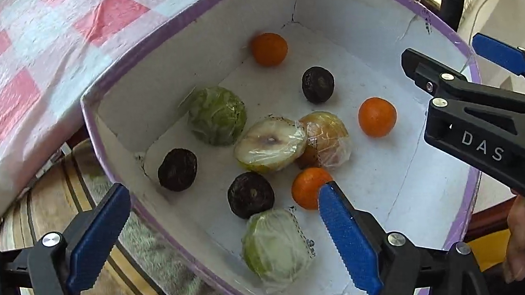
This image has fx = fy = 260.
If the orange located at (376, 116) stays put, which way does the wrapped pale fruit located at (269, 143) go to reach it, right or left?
right

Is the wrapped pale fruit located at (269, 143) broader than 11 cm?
No

